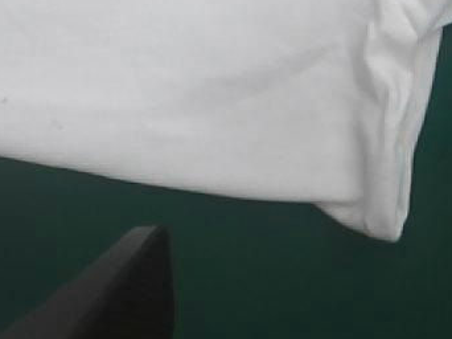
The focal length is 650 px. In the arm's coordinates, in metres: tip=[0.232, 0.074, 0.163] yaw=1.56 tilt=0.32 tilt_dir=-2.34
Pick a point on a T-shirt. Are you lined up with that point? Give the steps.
T-shirt: at (197, 1)
Going straight down, the gripper lands at: (368, 179)
Offset right in the image ≈ -0.058 m
Offset up in the image ≈ 0.049 m
Image right, in the arm's axes = (cos(yaw), sin(yaw)) = (cos(1.56), sin(1.56)) = (0.011, 1.000)
Image up, in the arm's axes = (-sin(yaw), cos(yaw)) = (-1.000, 0.011)
Move = offset right · image right + offset up · image up = -0.058 · (0.011, 1.000) + 0.049 · (-1.000, 0.011) = (-0.050, -0.057) m
New position = tip + move = (0.232, 0.074) + (-0.050, -0.057) = (0.182, 0.017) m
Length of the move = √((-0.050)² + (-0.057)²) = 0.076 m
Lined up (within 0.02 m)? 0.076 ≥ 0.02, so no
